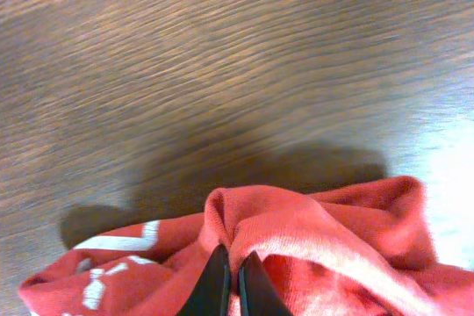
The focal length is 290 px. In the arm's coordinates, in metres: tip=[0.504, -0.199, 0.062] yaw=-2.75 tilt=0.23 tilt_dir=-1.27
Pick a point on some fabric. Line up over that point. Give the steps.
Fabric: pixel (99, 281)
Spot straight below the gripper: (234, 191)
Gap right in the picture: about -0.066 m
Gap up in the picture: about -0.036 m
Picture right, in the arm's axes = (cos(yaw), sin(yaw)) = (cos(-2.75), sin(-2.75)) = (-0.924, -0.382)
Picture up, in the arm's axes = (-sin(yaw), cos(yaw)) = (0.382, -0.924)
Move = gap right * picture right + gap up * picture up = -0.066 * (-0.924, -0.382) + (-0.036) * (0.382, -0.924) = (0.047, 0.058) m
New position = tip + move = (0.504, -0.199) + (0.047, 0.058) = (0.551, -0.141) m
Length of the move = sqrt(0.047^2 + 0.058^2) = 0.075 m
Lined up before moving (within 0.02 m)? 0.075 >= 0.02, so no
